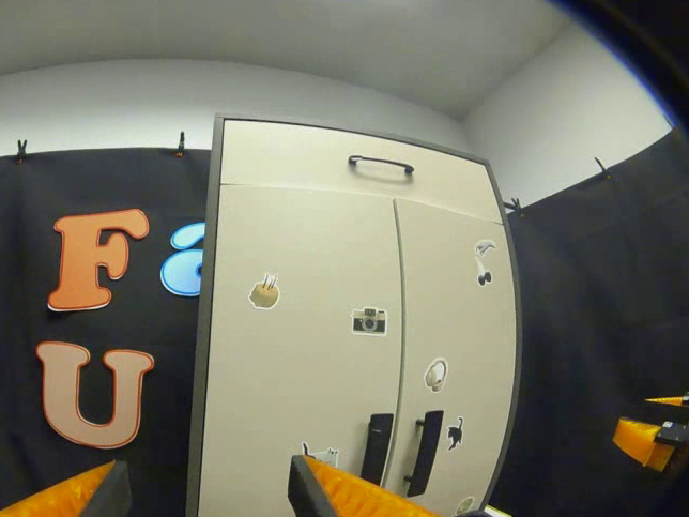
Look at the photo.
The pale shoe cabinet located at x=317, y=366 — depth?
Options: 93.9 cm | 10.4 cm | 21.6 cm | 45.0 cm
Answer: 45.0 cm
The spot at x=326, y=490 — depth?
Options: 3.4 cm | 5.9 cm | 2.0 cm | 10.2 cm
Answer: 10.2 cm
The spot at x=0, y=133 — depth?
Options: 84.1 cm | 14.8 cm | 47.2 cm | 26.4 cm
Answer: 84.1 cm
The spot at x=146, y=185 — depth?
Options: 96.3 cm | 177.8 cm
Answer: 96.3 cm
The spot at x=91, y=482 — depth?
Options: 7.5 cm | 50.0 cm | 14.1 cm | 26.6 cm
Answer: 7.5 cm
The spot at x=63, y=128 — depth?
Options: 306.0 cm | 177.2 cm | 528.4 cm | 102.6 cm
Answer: 102.6 cm
